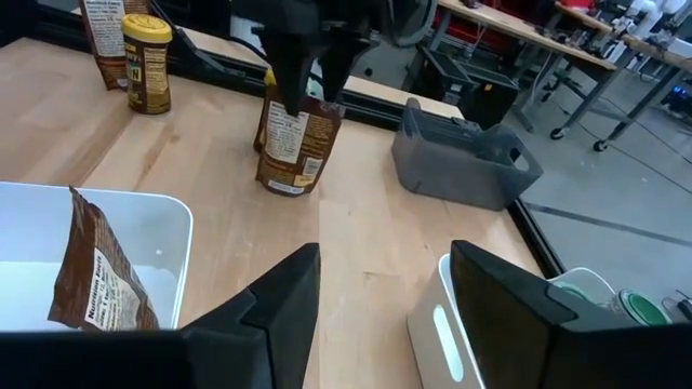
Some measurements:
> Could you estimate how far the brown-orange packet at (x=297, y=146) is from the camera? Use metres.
0.370 m
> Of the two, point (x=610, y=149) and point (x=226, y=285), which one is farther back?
Point (x=610, y=149)
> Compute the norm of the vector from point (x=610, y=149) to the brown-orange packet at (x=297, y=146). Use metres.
4.550 m
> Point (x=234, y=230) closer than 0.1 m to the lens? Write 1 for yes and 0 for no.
0
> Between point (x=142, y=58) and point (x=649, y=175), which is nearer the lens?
Point (x=142, y=58)
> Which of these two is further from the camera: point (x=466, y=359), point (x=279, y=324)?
Point (x=466, y=359)
